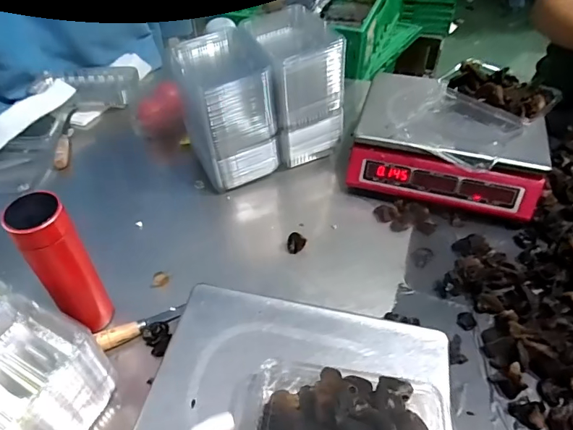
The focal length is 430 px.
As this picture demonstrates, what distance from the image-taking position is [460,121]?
75.5cm

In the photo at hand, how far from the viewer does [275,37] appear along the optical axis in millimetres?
798

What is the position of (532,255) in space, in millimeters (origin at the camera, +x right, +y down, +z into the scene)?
(364, 61, 682)

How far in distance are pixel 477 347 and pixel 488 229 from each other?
22.0 cm

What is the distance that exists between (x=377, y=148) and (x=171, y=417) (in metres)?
0.51

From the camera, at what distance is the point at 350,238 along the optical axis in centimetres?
72.4

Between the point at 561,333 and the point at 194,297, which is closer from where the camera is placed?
the point at 194,297

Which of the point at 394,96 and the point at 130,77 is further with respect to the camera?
the point at 130,77

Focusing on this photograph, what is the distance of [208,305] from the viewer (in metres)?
0.50

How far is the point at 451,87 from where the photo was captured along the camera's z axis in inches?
30.70

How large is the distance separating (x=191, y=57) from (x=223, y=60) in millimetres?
55

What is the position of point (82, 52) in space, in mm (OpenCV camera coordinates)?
(-501, -400, 1032)

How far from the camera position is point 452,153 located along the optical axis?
686 mm

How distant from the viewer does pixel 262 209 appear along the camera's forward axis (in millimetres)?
778

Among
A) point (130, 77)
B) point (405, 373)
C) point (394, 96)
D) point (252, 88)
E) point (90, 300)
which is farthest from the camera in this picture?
point (130, 77)

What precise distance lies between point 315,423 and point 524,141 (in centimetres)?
55.0

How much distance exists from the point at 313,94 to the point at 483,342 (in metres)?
0.45

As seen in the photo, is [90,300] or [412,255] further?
[412,255]

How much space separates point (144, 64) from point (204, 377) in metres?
0.88

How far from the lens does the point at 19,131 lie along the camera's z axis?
2.803ft

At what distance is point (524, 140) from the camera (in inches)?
27.73

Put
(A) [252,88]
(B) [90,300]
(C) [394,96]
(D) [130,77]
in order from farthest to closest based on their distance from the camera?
1. (D) [130,77]
2. (C) [394,96]
3. (A) [252,88]
4. (B) [90,300]

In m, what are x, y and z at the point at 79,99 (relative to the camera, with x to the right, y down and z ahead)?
(-0.479, -0.267, 0.968)
